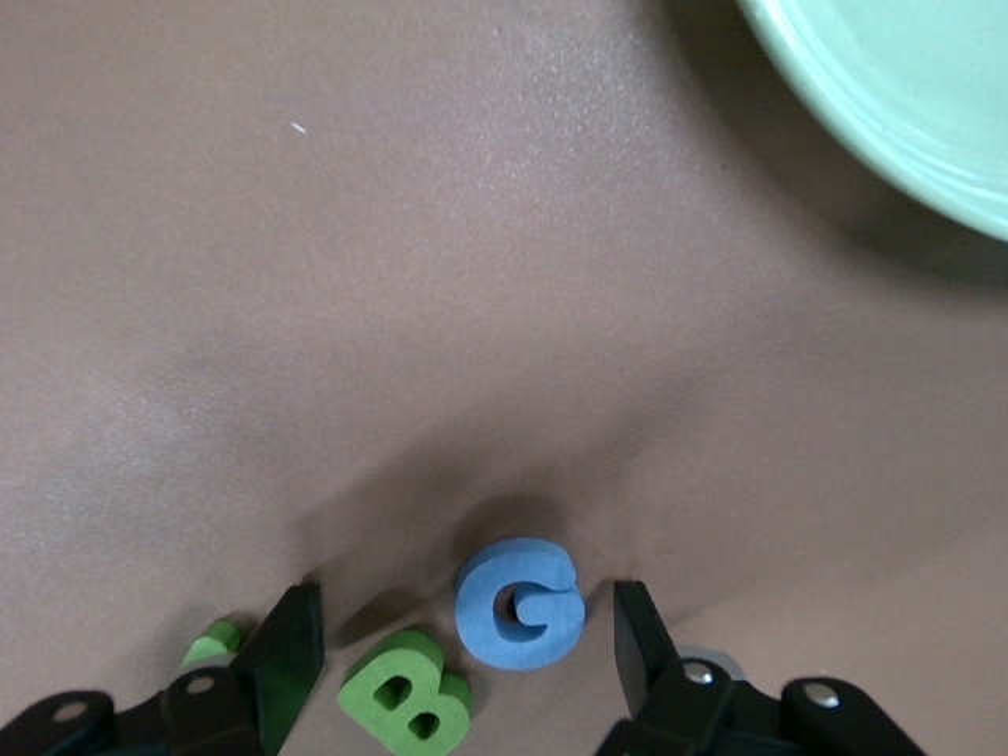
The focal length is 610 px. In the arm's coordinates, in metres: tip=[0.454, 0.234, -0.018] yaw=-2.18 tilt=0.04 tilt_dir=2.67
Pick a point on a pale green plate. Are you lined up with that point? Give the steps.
Pale green plate: pixel (904, 77)
Spot straight below the gripper: (467, 602)
Offset right in the image ≈ 0.097 m
Offset up in the image ≈ 0.128 m
Image right, in the arm's axes = (cos(yaw), sin(yaw)) = (cos(-2.18), sin(-2.18)) = (-0.572, -0.820)
Image up, in the arm's axes = (-sin(yaw), cos(yaw)) = (0.820, -0.572)
Move = offset right × image right + offset up × image up = 0.097 × (-0.572, -0.820) + 0.128 × (0.820, -0.572) = (0.049, -0.153) m
Goal = tip + move = (0.454, 0.234) + (0.049, -0.153) = (0.503, 0.081) m
Distance to move = √(0.049² + (-0.153)²) = 0.161 m
Lined up (within 0.02 m)? 0.161 ≥ 0.02, so no
